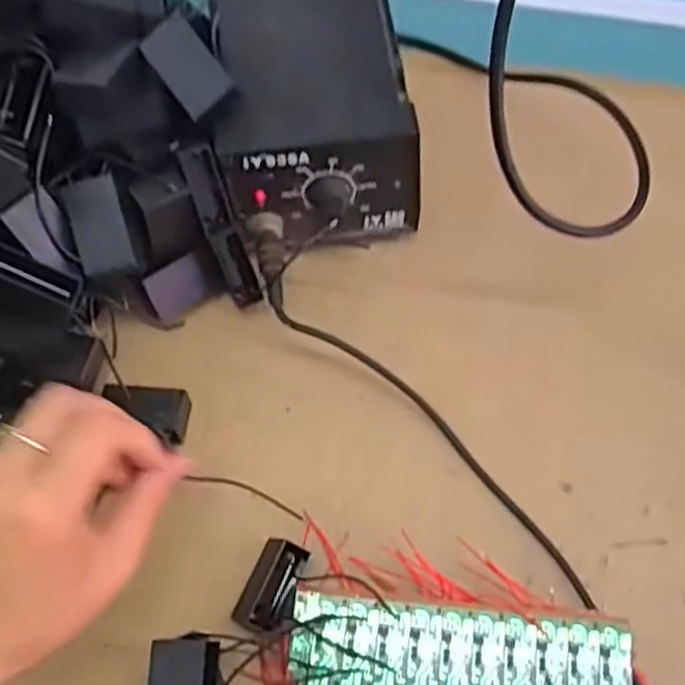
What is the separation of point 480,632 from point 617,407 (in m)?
0.17

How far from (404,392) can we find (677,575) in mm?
191

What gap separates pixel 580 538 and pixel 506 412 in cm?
8.7

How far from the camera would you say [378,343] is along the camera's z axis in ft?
1.46

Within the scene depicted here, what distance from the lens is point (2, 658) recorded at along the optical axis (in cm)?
29.4

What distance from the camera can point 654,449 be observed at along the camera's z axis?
0.40 meters

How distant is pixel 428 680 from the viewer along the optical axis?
319 mm

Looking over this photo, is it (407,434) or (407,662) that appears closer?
(407,662)

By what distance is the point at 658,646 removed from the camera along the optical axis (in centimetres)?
34.9

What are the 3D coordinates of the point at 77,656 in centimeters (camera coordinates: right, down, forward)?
(-14.5, 17.2, 37.1)

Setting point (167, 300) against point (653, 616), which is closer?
point (653, 616)

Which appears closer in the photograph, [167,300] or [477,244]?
[167,300]

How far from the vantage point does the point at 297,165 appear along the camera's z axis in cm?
41.5

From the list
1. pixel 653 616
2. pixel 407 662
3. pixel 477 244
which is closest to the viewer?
pixel 407 662

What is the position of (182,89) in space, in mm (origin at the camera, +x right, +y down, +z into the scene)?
(-83, -129, 402)

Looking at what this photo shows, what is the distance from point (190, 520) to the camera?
1.324 feet

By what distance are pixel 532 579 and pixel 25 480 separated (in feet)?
0.85

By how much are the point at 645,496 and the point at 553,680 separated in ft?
0.42

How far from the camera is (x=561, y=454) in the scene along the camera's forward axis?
1.328ft

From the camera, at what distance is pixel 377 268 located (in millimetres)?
470

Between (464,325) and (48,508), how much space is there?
0.27 metres

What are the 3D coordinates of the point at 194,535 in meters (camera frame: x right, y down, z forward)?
(-0.086, 0.113, 0.400)

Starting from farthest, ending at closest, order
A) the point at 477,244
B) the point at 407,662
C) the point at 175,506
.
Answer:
1. the point at 477,244
2. the point at 175,506
3. the point at 407,662
